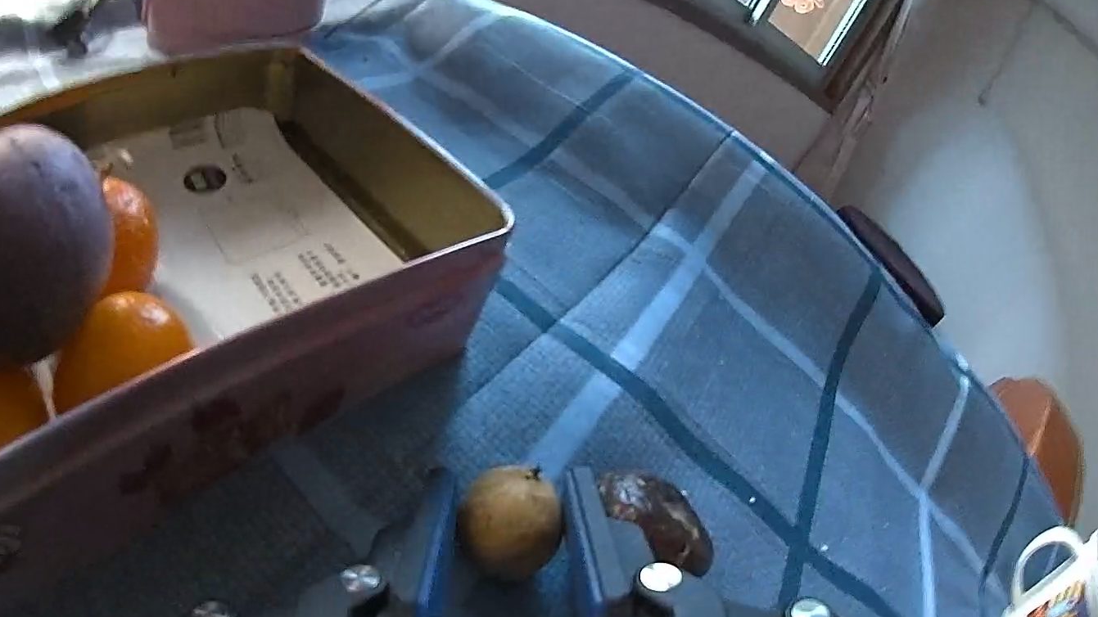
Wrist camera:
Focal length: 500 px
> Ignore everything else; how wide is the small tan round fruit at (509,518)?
2.5 centimeters, roughly.
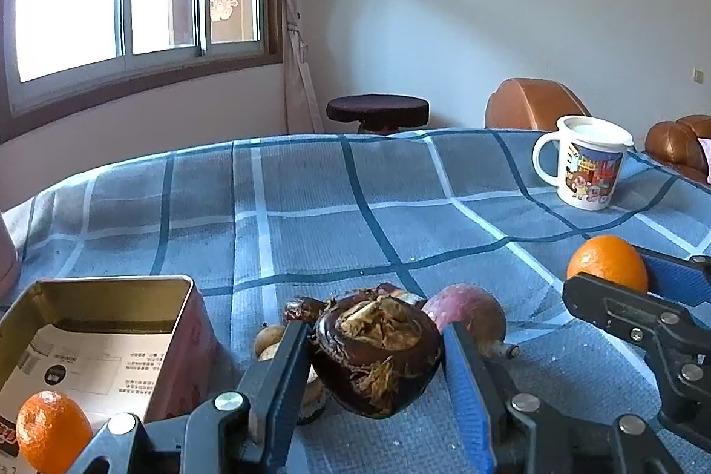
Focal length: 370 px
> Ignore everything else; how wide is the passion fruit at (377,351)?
3.9 centimeters, roughly.
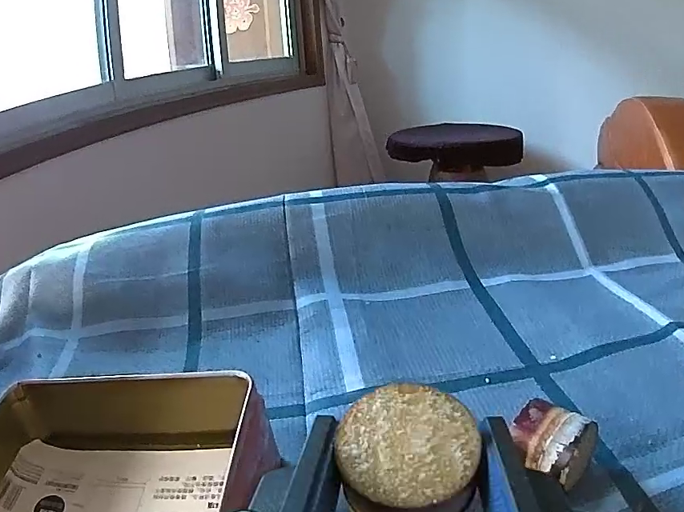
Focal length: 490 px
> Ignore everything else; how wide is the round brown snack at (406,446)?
3.2 centimeters, roughly.
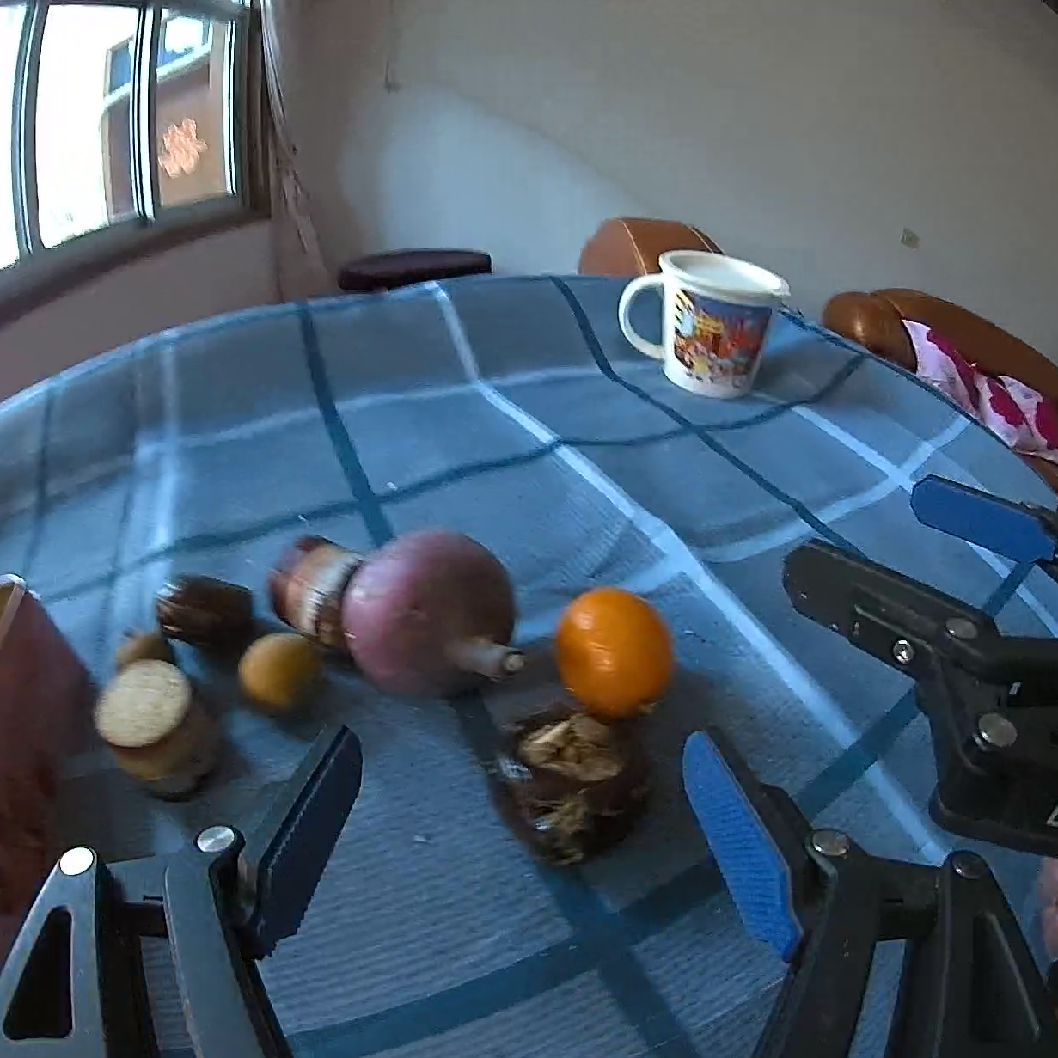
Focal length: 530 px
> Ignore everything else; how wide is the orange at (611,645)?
3.9 centimeters, roughly.
